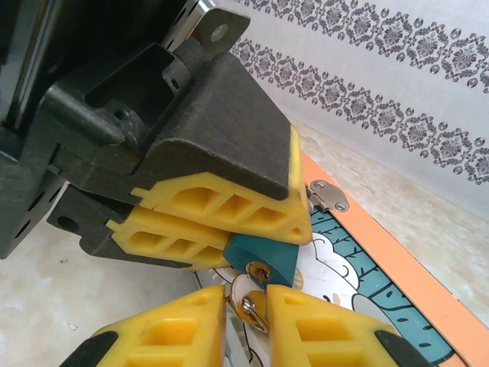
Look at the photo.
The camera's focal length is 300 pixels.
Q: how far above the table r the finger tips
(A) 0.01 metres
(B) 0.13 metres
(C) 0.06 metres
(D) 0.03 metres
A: B
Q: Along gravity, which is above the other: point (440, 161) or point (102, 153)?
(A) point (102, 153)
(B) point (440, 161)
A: A
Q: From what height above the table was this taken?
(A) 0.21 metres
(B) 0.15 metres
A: A
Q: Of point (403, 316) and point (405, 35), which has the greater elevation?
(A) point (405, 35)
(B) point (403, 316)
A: A
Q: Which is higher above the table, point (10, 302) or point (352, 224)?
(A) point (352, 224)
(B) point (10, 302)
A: A
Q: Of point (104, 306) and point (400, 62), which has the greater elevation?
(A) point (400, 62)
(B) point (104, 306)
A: A
